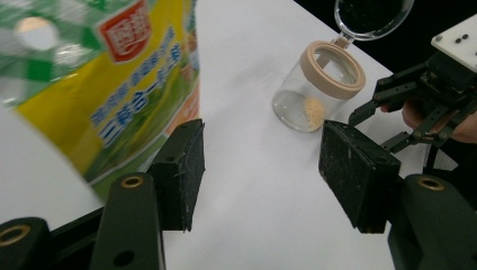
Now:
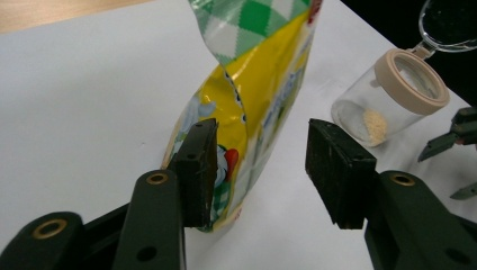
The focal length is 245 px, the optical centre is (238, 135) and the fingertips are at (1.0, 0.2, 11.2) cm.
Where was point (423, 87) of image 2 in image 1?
[347, 73]
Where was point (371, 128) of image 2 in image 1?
[311, 115]
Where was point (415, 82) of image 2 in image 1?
[341, 69]
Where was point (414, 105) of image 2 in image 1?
[337, 92]
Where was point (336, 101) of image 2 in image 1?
[277, 93]
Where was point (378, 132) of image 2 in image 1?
[317, 117]
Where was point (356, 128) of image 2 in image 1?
[295, 117]
